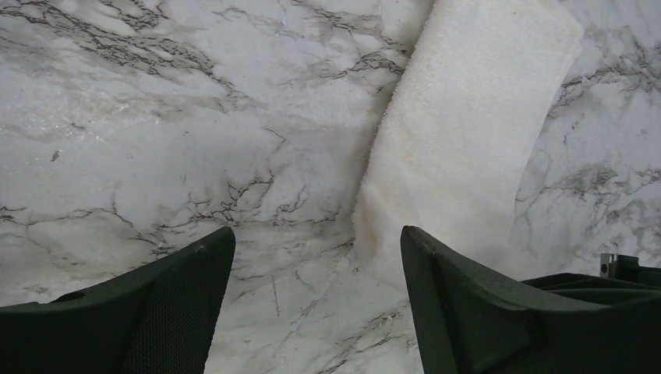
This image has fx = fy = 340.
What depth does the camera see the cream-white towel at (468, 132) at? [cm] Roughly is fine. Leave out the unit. 27
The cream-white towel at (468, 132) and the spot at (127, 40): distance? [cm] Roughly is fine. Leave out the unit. 24
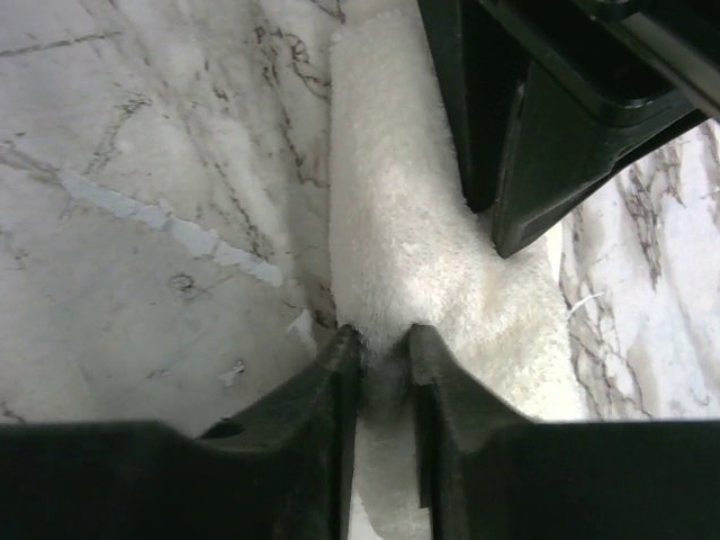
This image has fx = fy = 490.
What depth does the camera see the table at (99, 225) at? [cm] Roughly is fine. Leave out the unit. 13
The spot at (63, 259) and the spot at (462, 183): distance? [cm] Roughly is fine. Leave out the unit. 11
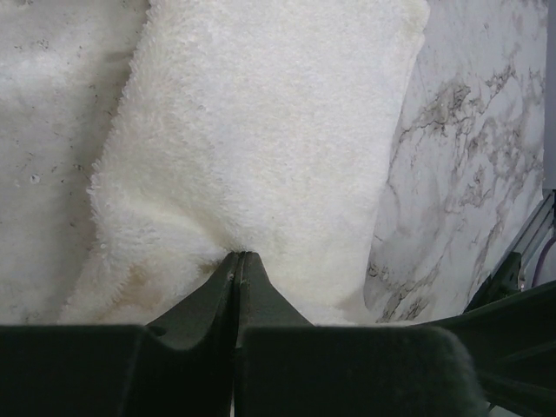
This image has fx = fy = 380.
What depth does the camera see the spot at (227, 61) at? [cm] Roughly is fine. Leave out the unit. 13
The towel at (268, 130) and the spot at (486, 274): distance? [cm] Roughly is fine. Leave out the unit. 38
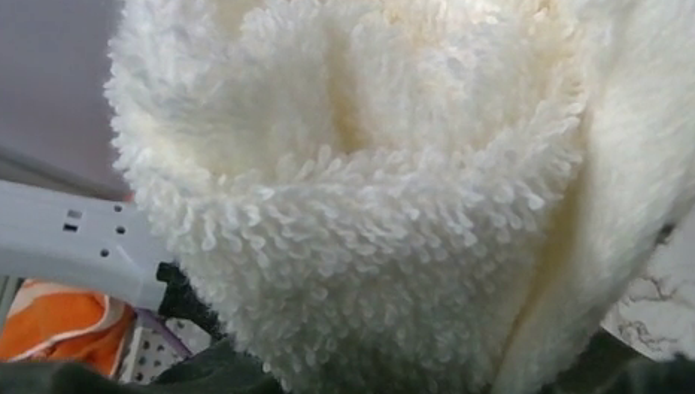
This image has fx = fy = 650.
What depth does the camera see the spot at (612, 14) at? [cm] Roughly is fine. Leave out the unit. 6
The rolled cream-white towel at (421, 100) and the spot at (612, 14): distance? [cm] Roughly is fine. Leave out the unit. 2
